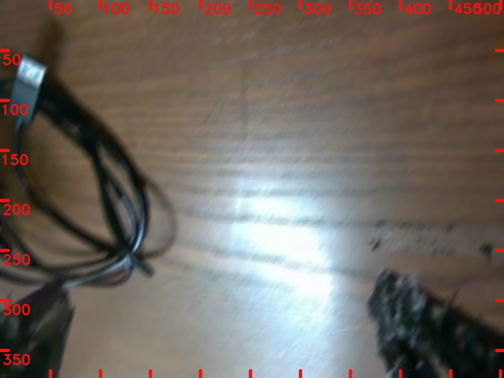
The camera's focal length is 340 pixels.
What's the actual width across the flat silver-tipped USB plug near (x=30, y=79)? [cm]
Close to 1.5 cm.
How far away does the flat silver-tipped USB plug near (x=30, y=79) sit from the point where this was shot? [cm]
Approximately 18.1 cm.
